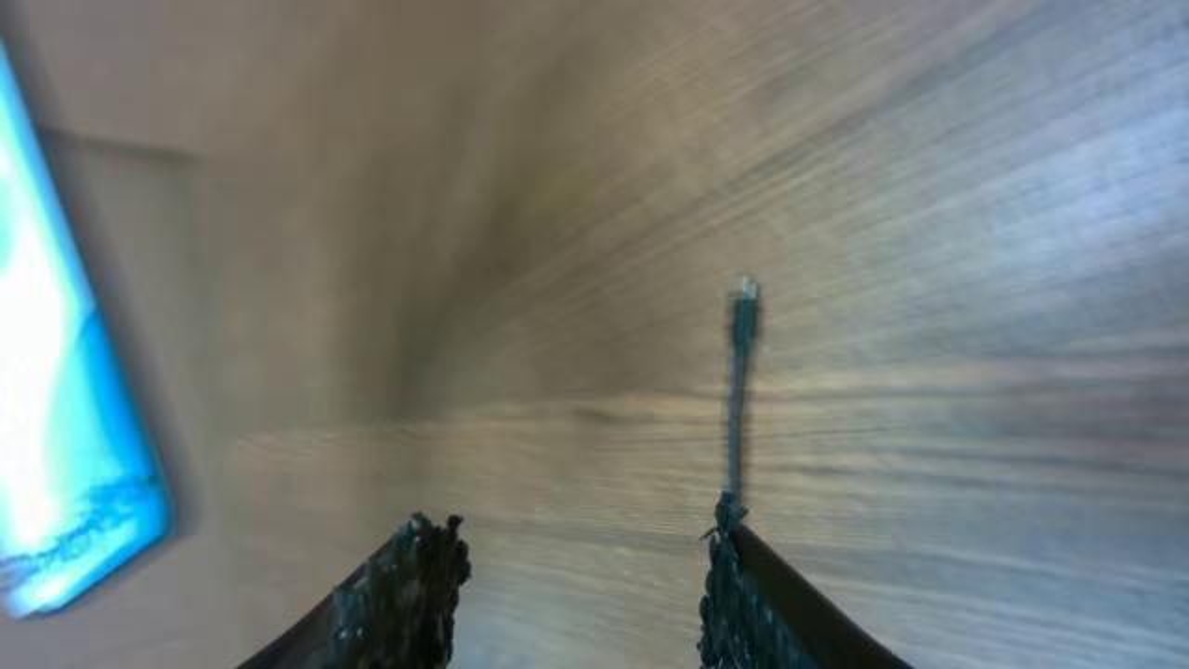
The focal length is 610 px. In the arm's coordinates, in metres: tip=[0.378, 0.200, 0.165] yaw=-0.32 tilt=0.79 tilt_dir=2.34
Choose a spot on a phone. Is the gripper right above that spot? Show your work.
Phone: pixel (84, 493)
Going straight down, the gripper lands at: (904, 396)
Gap right in the image ≈ -0.120 m
Gap up in the image ≈ -0.009 m
Image right, in the arm's axes = (cos(yaw), sin(yaw)) = (cos(-0.32), sin(-0.32)) = (0.949, -0.315)
Image up, in the arm's axes = (-sin(yaw), cos(yaw)) = (0.315, 0.949)
Move = gap right × image right + gap up × image up = -0.120 × (0.949, -0.315) + (-0.009) × (0.315, 0.949) = (-0.117, 0.029) m
New position = tip + move = (0.378, 0.200) + (-0.117, 0.029) = (0.261, 0.229) m
Length of the move = √((-0.117)² + 0.029²) = 0.121 m
Lined up (within 0.02 m)? 0.121 ≥ 0.02, so no
